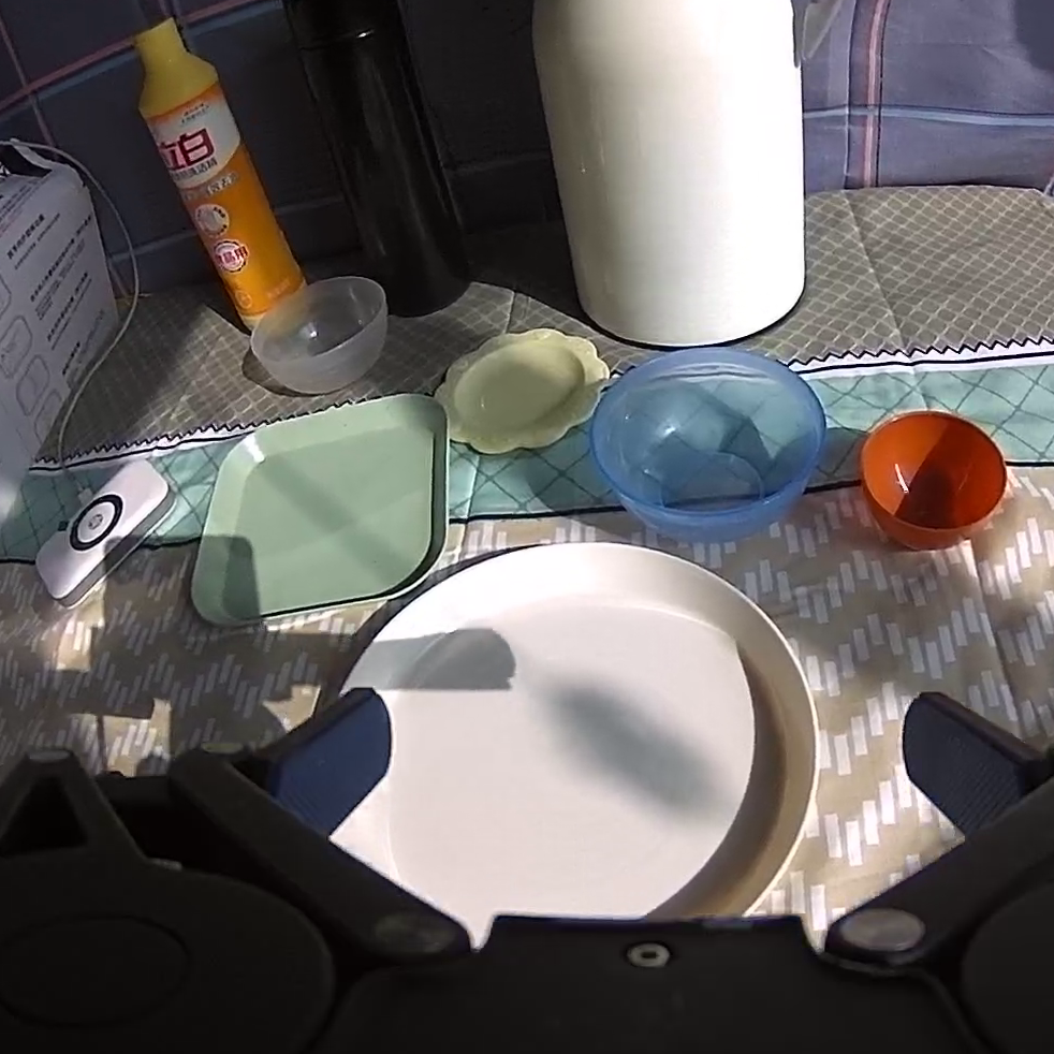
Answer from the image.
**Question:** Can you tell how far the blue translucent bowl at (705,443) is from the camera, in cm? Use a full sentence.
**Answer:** From the viewpoint of this photo, the blue translucent bowl at (705,443) is 40.4 centimeters away.

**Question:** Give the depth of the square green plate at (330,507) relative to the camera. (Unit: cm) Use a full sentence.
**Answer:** The square green plate at (330,507) has a depth from the camera of 40.3 centimeters.

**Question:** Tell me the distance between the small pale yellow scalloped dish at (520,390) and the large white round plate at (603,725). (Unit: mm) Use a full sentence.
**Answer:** The real-world distance between the small pale yellow scalloped dish at (520,390) and the large white round plate at (603,725) is approximately 212 millimeters.

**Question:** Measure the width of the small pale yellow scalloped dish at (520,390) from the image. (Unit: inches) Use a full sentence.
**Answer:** The width across the small pale yellow scalloped dish at (520,390) works out to 3.7 inches.

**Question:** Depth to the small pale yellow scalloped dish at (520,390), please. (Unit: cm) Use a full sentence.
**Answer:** The small pale yellow scalloped dish at (520,390) appears at a camera distance of 44.6 centimeters.

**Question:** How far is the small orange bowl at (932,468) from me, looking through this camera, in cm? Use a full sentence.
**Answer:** From the viewpoint of this photo, the small orange bowl at (932,468) is 36.1 centimeters away.

